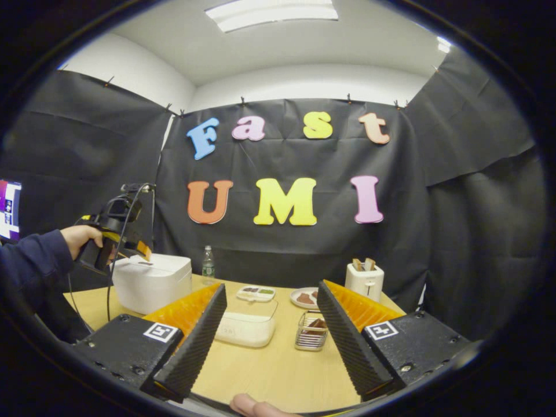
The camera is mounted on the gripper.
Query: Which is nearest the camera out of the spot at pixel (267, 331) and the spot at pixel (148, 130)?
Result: The spot at pixel (267, 331).
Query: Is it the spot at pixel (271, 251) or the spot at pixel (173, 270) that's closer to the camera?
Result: The spot at pixel (173, 270).
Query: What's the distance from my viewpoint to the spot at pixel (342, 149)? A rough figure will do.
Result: 110 cm.
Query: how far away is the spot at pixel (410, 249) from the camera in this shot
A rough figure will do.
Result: 88 cm.
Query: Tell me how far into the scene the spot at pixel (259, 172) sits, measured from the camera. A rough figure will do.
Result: 118 cm.
